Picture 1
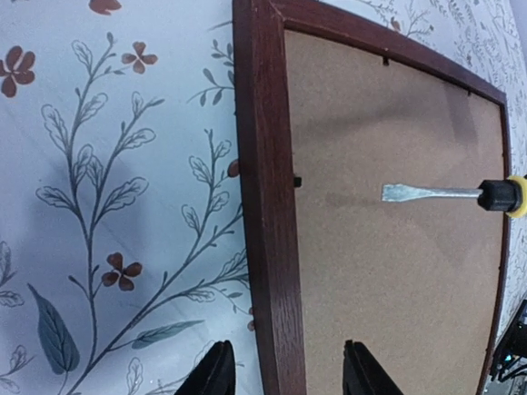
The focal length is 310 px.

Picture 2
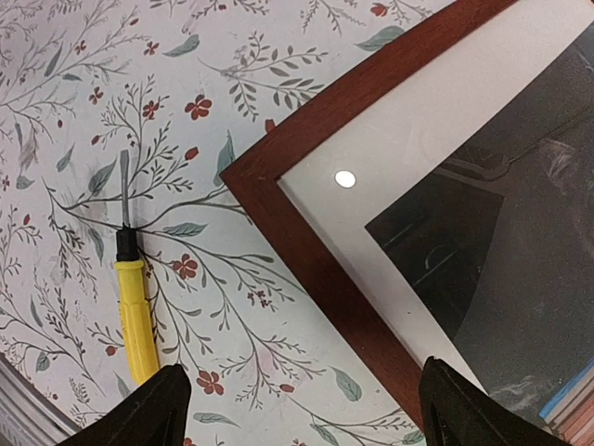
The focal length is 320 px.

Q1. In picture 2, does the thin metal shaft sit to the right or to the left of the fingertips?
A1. Left.

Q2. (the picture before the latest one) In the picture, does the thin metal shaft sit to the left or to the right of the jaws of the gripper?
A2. Right.

